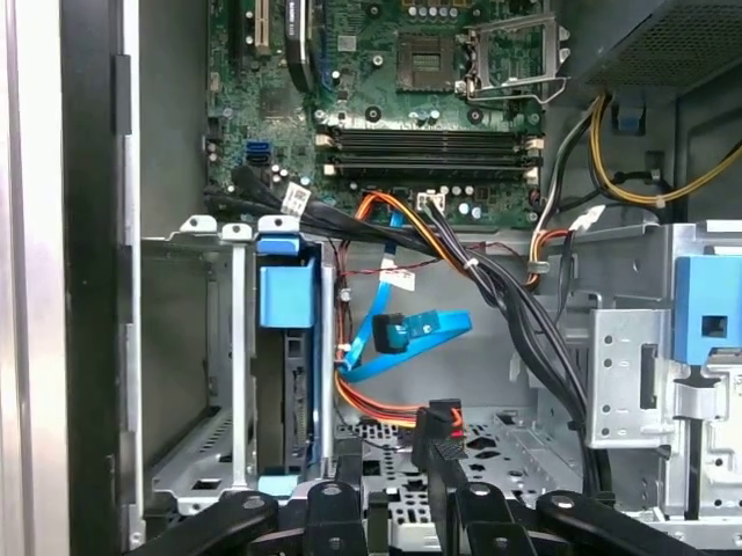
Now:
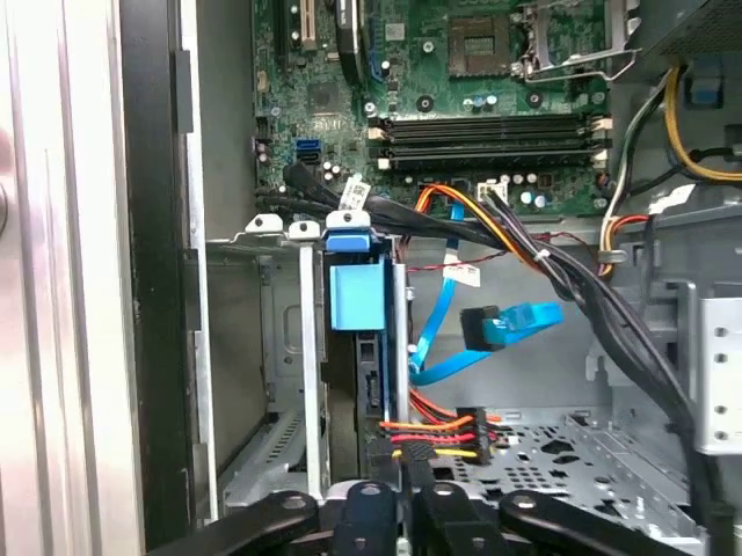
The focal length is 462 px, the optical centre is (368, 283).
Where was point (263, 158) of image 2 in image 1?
[213, 157]
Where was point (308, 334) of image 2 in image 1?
[238, 330]
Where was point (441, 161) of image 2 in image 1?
[384, 170]
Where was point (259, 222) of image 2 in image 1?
[193, 223]
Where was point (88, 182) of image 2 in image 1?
[34, 170]
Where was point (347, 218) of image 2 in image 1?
[278, 223]
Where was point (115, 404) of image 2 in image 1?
[54, 395]
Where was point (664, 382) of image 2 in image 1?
[570, 384]
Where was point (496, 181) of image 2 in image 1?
[436, 191]
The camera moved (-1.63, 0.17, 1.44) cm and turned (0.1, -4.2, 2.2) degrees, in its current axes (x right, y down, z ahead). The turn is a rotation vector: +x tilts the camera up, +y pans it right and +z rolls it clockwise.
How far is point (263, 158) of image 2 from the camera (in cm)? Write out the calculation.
Same point in image 1: (213, 157)
Lens distortion: small
Corrected for the turn = (213, 157) rotated by (-0.1, 4.2, -2.2) degrees = (245, 166)
Shift in x = 245 − 263 = -18 px
Pixels from centre = 245 − 368 = -123 px
Depth = (focal length × move right − pixels from centre × move ahead) / shift = (462 × (-1.63) − (-123) × 1.44) / (-18) = (-753.06 − (-177.12)) / (-18) = -575.94 / (-18) = 32.0 cm
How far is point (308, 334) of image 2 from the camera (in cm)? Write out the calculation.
Same point in image 1: (238, 330)
Lens distortion: small
Corrected for the turn = (238, 330) rotated by (-0.1, 4.2, -2.2) degrees = (276, 334)
Shift in x = 276 − 308 = -32 px
Pixels from centre = 276 − 368 = -92 px
Depth = (focal length × move right − pixels from centre × move ahead) / shift = (462 × (-1.63) − (-92) × 1.44) / (-32) = (-753.06 − (-132.48)) / (-32) = -620.58 / (-32) = 19.4 cm
